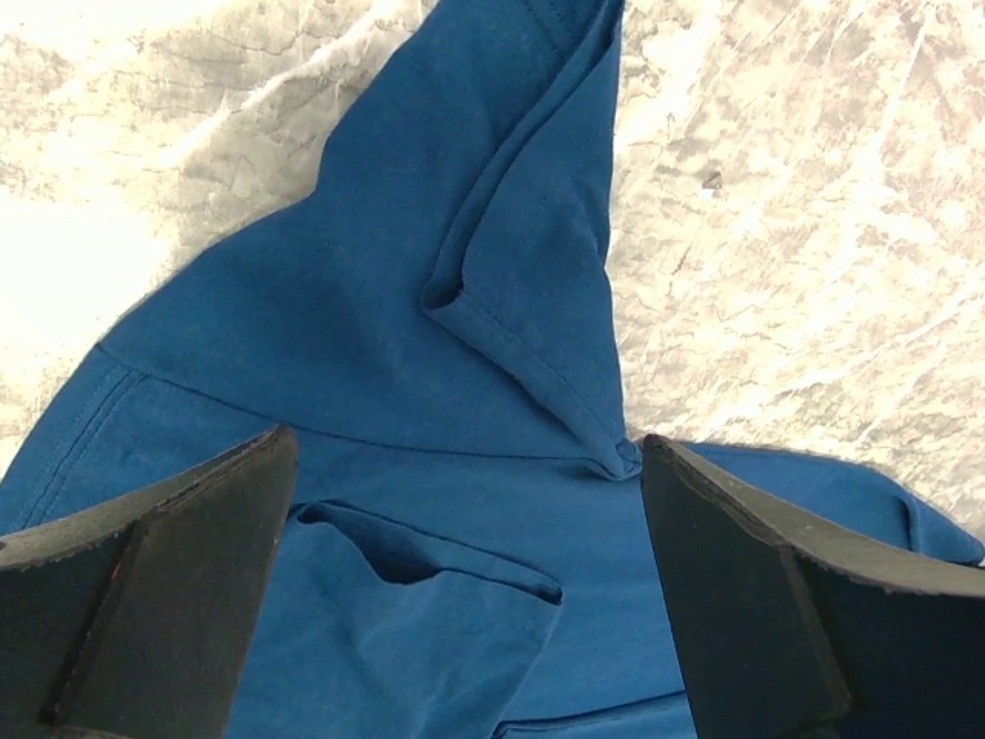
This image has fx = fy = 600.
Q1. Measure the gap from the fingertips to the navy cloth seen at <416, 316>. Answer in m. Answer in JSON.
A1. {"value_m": 0.075}

